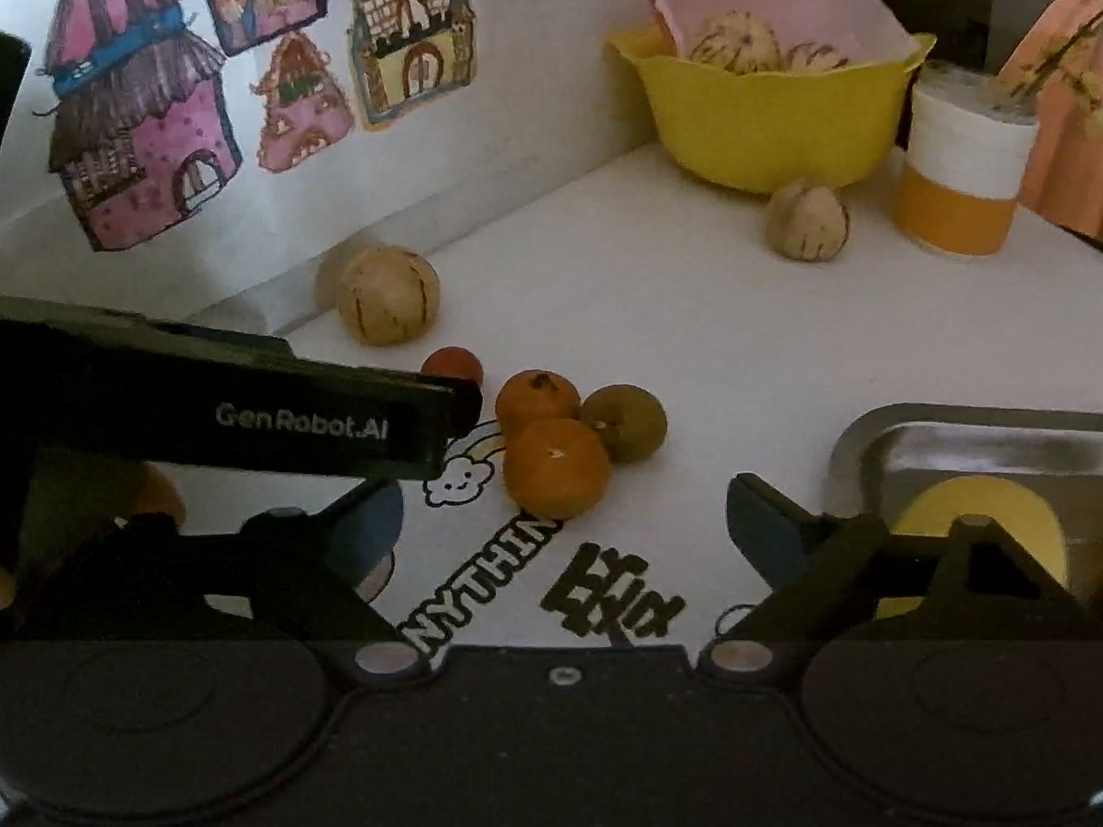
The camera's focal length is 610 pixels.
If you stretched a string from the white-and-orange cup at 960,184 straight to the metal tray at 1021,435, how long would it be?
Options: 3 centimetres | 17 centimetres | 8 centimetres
17 centimetres
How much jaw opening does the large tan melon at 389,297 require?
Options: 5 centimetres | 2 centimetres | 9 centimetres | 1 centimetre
5 centimetres
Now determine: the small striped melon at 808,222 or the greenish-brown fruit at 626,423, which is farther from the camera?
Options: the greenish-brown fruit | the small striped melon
the small striped melon
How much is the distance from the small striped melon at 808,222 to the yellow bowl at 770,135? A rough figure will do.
6 centimetres.
